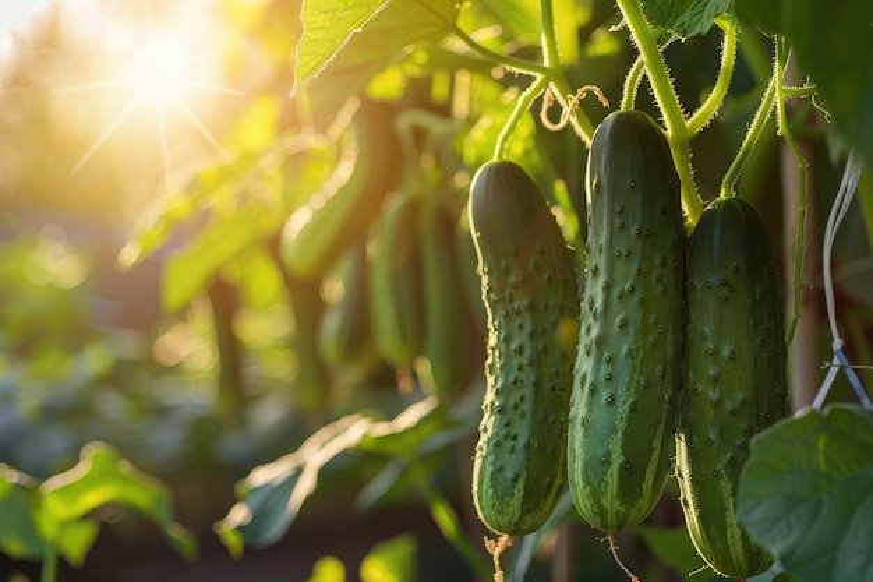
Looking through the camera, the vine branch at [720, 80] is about 58.1 centimetres away.
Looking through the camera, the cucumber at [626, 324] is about 57.1 centimetres away.
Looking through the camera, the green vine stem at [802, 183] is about 57.6 centimetres away.
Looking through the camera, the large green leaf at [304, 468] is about 88.2 centimetres away.
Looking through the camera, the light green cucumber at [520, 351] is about 62.4 centimetres away.
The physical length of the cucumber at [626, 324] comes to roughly 14.0 centimetres.
